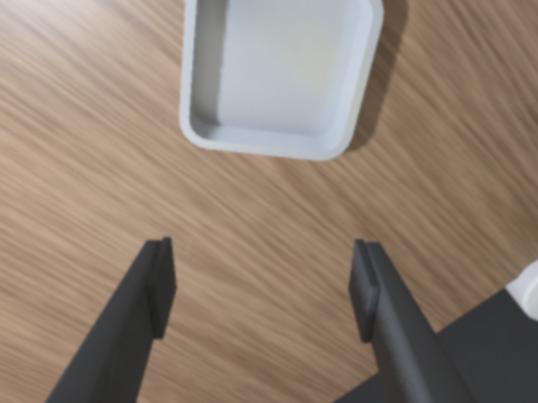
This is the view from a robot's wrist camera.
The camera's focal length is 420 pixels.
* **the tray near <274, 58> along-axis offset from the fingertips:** 10.7 inches.
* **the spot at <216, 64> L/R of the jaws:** Left.
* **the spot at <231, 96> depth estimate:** 14.2 inches.
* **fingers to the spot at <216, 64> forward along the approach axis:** 10.6 inches.
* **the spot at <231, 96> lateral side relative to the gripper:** Left.
